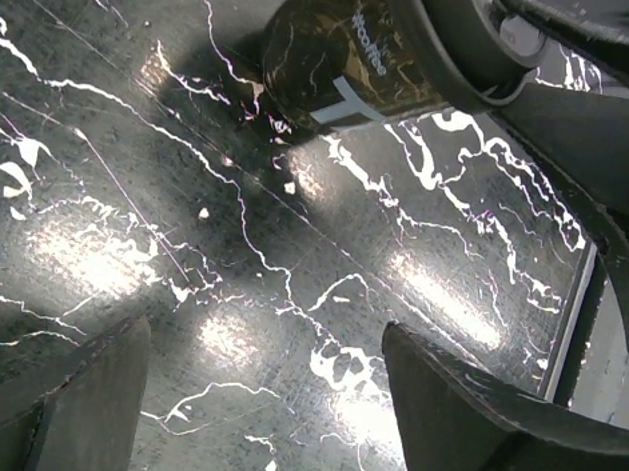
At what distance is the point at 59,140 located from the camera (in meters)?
0.195

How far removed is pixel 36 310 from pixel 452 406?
0.518 feet

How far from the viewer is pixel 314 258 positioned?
267 mm

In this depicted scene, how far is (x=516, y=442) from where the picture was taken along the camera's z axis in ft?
0.239

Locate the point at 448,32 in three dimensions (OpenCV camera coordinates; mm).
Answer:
(42, -64, 171)

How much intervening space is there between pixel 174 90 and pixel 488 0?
0.127m

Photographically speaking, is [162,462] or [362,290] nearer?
[162,462]

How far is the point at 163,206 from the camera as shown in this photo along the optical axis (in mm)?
219

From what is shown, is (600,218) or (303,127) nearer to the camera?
(600,218)

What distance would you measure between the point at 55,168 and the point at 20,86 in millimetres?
32

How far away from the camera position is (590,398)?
1.395 feet

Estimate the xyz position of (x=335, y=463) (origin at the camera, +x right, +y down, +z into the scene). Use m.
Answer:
(0.011, 0.121, 0.269)

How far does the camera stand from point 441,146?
330 mm

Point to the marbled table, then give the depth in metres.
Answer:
(114,210), 0.206 metres

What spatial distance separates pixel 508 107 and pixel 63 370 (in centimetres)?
18.8

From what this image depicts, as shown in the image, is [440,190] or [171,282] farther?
[440,190]

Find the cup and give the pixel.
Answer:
[349, 43]

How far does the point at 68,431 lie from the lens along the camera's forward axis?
84mm

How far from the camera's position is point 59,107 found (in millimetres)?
196
